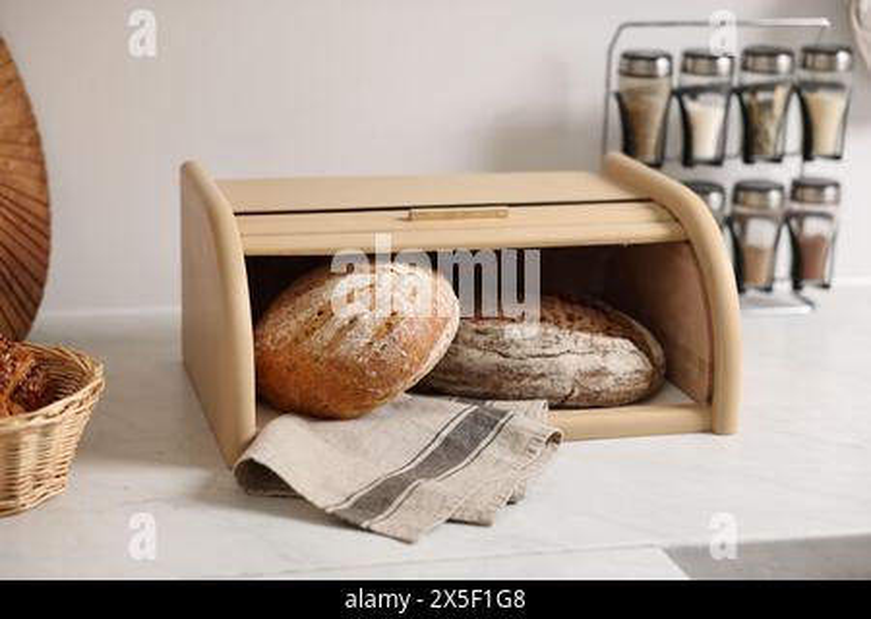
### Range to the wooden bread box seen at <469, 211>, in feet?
5.5 feet

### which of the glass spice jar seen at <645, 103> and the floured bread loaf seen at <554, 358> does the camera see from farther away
The glass spice jar

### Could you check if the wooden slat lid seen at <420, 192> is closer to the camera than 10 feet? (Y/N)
Y

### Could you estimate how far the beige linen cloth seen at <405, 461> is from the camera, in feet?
5.2 feet

